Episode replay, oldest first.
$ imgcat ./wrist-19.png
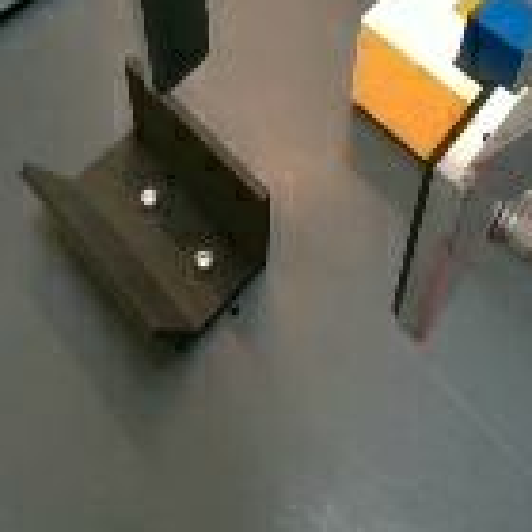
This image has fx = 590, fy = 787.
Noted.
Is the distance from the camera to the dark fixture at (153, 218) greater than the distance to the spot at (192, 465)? yes
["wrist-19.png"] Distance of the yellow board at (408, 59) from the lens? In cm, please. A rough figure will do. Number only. 37
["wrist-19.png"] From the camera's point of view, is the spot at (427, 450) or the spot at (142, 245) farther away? spot at (142, 245)
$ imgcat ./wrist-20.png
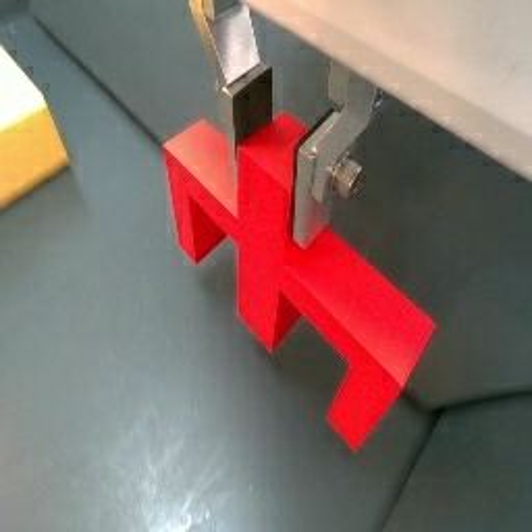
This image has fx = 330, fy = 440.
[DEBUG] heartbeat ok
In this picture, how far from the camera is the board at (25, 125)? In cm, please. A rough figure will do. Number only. 28
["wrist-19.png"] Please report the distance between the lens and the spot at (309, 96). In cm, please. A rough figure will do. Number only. 43
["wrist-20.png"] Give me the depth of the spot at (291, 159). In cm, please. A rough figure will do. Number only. 14
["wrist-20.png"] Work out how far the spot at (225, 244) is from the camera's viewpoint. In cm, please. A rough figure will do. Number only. 28
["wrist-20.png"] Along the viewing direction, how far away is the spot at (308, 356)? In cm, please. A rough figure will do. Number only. 24
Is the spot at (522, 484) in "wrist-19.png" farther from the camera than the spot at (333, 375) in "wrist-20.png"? yes
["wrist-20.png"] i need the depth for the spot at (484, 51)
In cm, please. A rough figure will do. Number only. 6
